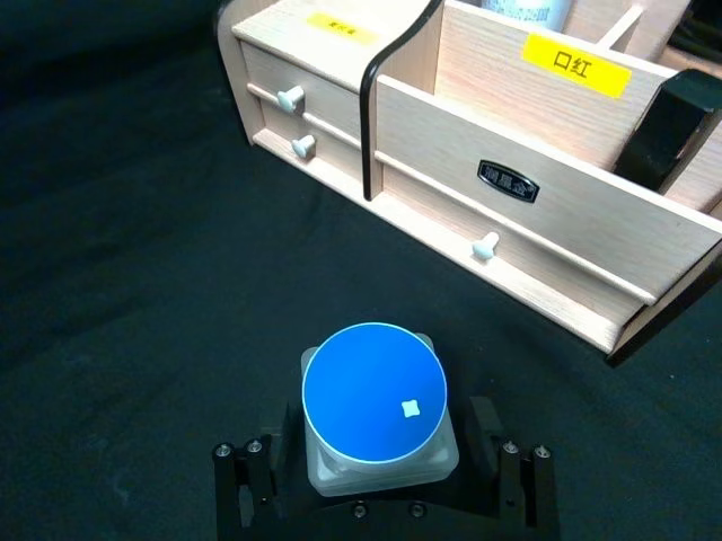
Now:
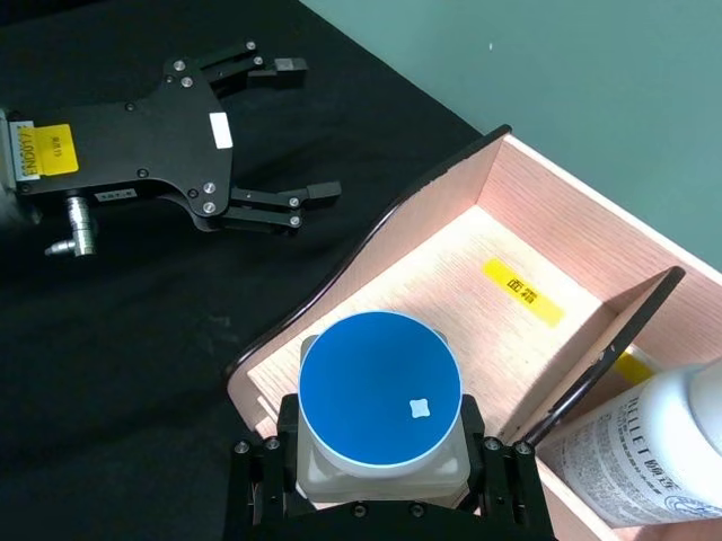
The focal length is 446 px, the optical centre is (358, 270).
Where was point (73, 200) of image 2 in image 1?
out of view
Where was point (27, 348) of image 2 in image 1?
[54, 128]
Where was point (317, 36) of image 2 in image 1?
out of view
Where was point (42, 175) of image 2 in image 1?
out of view
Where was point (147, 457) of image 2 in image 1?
[165, 171]
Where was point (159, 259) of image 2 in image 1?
[153, 65]
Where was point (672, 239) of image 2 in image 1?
out of view
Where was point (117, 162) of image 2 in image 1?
out of view
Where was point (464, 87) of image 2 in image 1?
out of view
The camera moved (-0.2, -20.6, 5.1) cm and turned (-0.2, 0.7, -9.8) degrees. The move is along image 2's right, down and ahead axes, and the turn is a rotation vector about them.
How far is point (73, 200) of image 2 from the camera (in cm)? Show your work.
In image 1: out of view, so can't triangulate
Estimated depth ≈ 20.7 cm
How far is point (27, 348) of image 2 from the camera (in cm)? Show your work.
In image 1: (54, 128)
Lens distortion: small
Without the rotation = (54, 128) rotated by (0.2, -0.7, 9.8) degrees = (75, 74)
Shift in y = 74 - 348 = -274 px
Pixels from centre = 74 - 270 = -196 px
Depth = (focal length * move down - pixels from centre * move ahead) / shift = (446 * (-20.6) - (-196) * 5.1) / (-274) = (-9187.6 - (-999.6)) / (-274) = -8188 / (-274) = 29.9 cm
